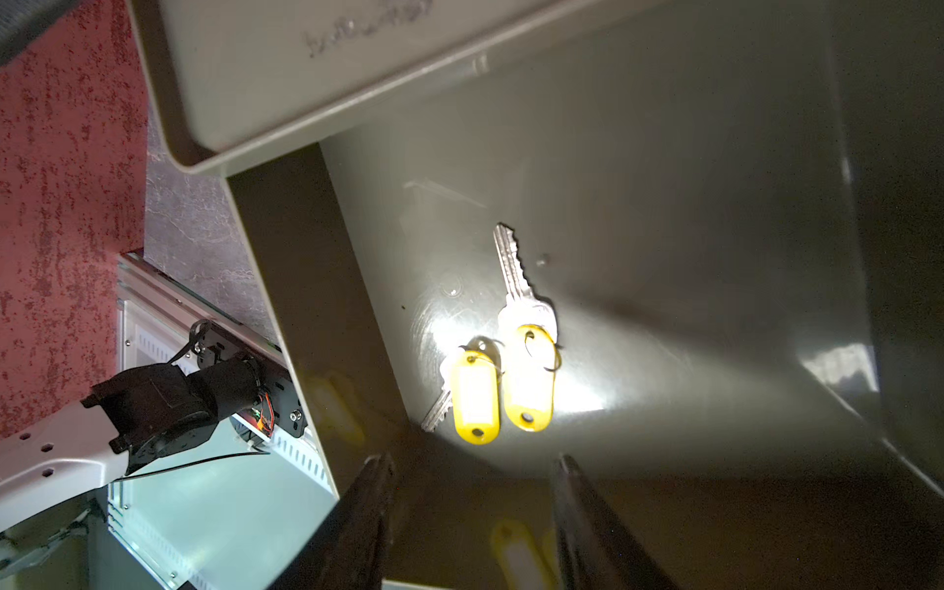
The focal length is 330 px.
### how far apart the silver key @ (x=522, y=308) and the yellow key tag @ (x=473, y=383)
Roughly 4.2 centimetres.

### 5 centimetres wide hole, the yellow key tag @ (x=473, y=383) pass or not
Yes.

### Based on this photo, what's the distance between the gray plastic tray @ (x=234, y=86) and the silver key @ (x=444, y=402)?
Roughly 14.6 centimetres.

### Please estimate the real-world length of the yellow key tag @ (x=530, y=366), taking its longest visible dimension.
Roughly 4.8 centimetres.

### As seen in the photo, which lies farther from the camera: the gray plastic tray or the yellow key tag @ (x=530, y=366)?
The yellow key tag.

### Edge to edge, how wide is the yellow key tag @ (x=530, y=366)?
Roughly 2.3 centimetres.

